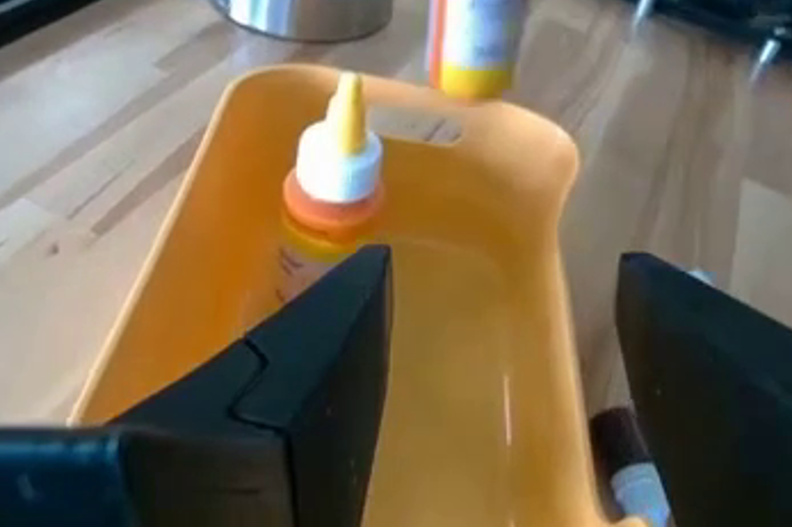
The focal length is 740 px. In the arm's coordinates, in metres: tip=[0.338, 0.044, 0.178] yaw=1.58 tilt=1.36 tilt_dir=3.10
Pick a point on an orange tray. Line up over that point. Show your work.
Orange tray: pixel (480, 496)
Where the gripper would land: below the image
Offset right in the image ≈ 0.036 m
Offset up in the image ≈ 0.074 m
Image right, in the arm's axes = (cos(yaw), sin(yaw)) = (cos(1.58), sin(1.58)) = (-0.009, 1.000)
Image up, in the arm's axes = (-sin(yaw), cos(yaw)) = (-1.000, -0.009)
Move = offset right × image right + offset up × image up = 0.036 × (-0.009, 1.000) + 0.074 × (-1.000, -0.009) = (-0.074, 0.035) m
Target = tip + move = (0.338, 0.044) + (-0.074, 0.035) = (0.264, 0.079) m
Distance to move = √((-0.074)² + 0.035²) = 0.082 m
Lined up already (within 0.02 m)? 0.082 ≥ 0.02, so no
